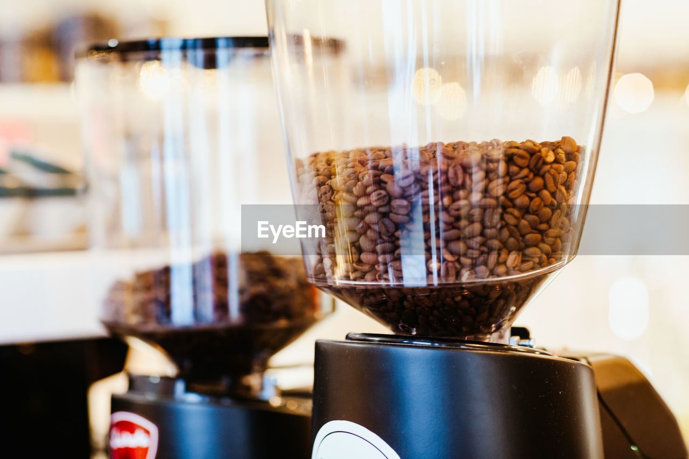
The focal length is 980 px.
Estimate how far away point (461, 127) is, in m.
0.504
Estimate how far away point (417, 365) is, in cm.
49.2
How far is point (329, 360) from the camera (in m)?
0.522
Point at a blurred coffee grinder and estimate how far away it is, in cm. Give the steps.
Location: (190, 243)
Edge pixels: (166, 40), (221, 457)
Apparent size = sqrt((221 - 166)^2 + (457 - 40)^2) = 421 px
Actual size ≈ 29.0 cm
Depth = focal length * actual size / apparent size = 980 * 29.0 / 421 = 67.5 cm
